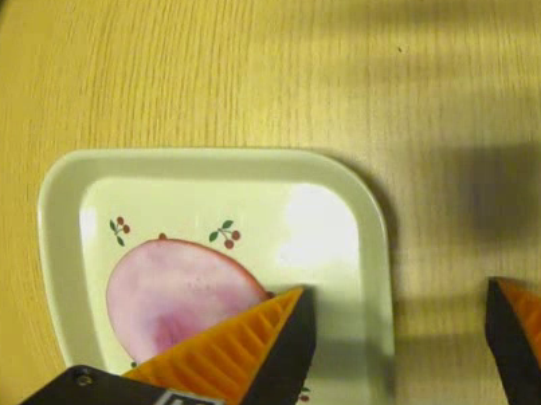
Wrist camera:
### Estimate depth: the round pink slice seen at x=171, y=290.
Roughly 0.166m

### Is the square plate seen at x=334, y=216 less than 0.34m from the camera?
Yes

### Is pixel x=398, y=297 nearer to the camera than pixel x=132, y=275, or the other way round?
Pixel x=398, y=297

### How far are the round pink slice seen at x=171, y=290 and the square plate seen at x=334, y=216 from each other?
Roughly 0.074m

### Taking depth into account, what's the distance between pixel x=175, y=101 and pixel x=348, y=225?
Roughly 0.090m

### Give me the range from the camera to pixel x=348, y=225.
Roughly 0.149m

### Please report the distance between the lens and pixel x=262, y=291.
Roughly 0.160m

